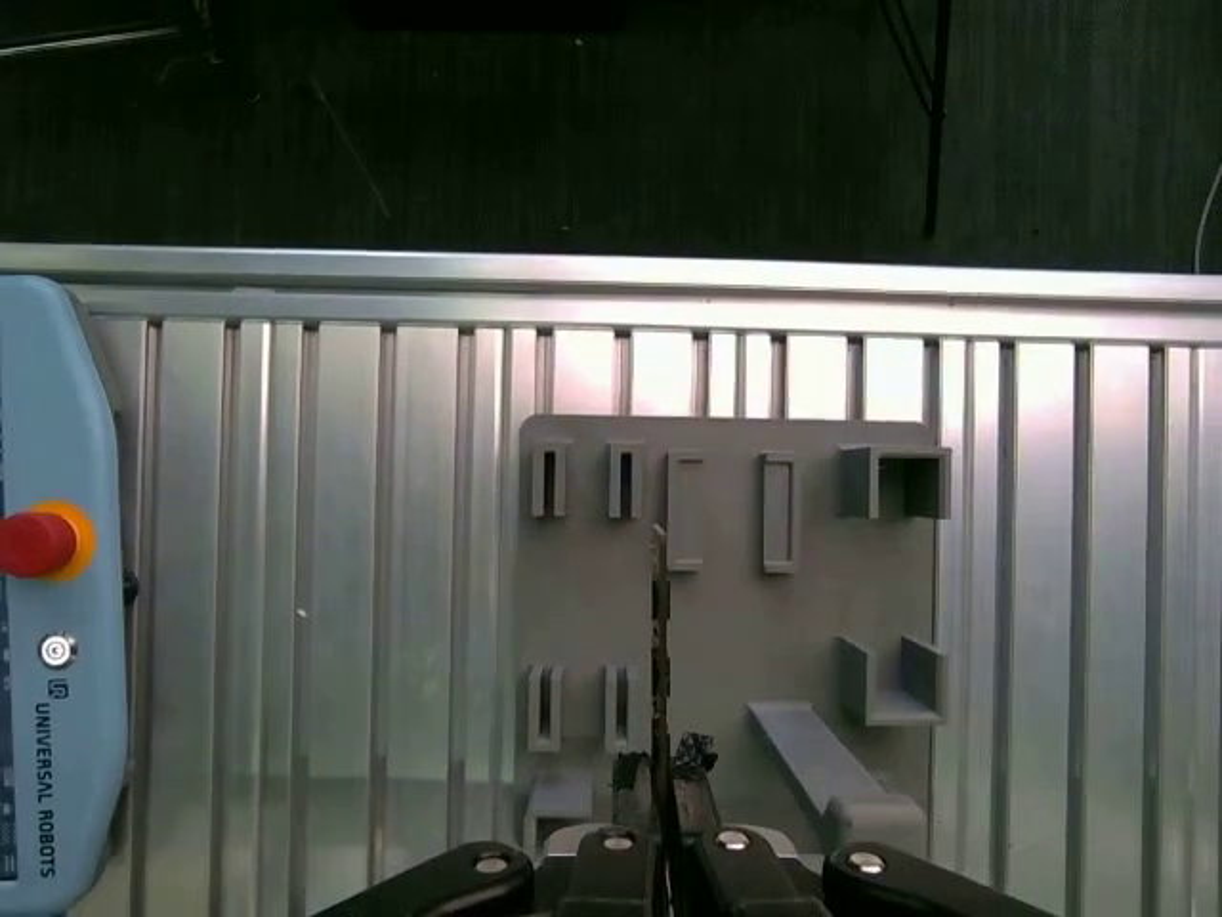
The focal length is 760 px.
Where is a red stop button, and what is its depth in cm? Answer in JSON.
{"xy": [41, 545], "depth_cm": 32.1}
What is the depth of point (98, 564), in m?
0.340
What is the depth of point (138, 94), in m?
1.160
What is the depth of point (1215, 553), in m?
0.387
